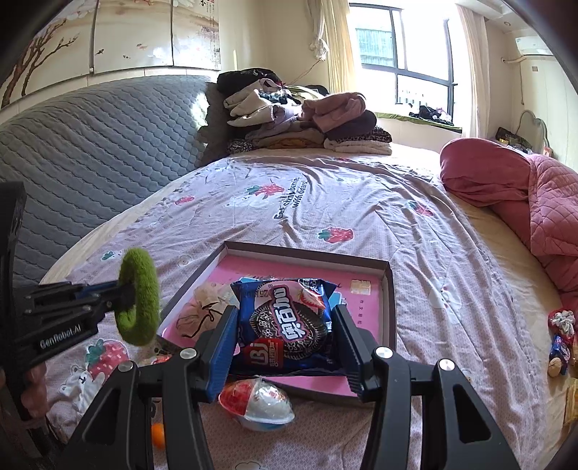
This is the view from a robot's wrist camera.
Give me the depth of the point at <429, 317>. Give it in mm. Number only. 267
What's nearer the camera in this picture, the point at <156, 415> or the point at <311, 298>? point at <311, 298>
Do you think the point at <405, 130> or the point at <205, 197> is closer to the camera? point at <205, 197>
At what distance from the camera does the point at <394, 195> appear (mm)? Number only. 572
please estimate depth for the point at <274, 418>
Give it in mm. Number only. 154
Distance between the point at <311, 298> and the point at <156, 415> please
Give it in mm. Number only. 241
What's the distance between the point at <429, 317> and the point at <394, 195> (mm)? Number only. 414
